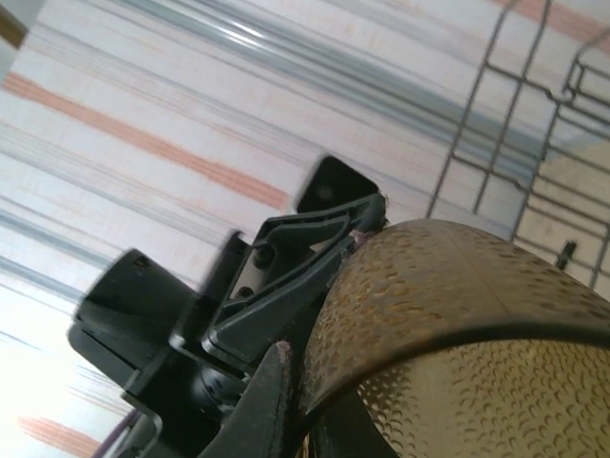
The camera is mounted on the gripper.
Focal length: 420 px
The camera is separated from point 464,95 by 69.4 centimetres.
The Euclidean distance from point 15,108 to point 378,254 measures 85.3 centimetres.
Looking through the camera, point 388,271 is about 9.4 centimetres away.
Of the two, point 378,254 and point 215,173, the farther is point 215,173.
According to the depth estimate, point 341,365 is 7.0 centimetres from the camera.
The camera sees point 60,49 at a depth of 74.4 centimetres.
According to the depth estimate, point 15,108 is 73.3 centimetres from the camera.
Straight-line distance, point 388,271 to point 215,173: 68.8 centimetres.
